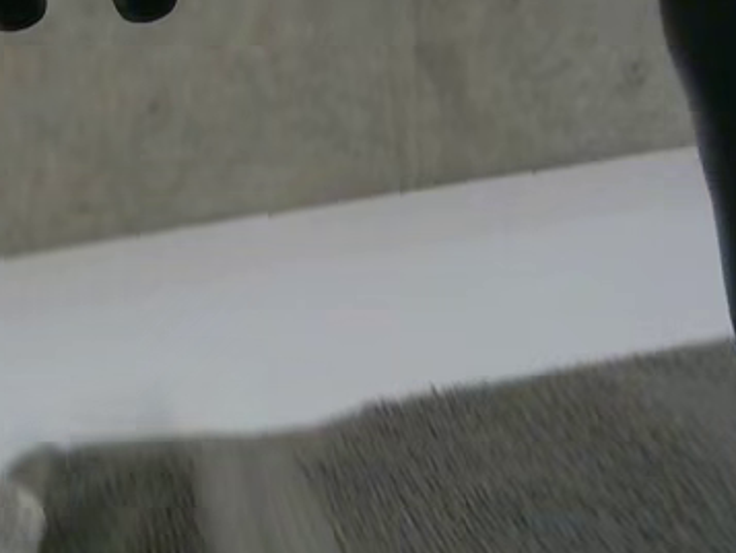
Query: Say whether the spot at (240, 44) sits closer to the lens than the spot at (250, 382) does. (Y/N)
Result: N
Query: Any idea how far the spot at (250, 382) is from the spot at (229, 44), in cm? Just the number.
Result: 32.8
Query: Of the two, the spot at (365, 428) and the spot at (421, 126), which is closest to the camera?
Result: spot at (365, 428)
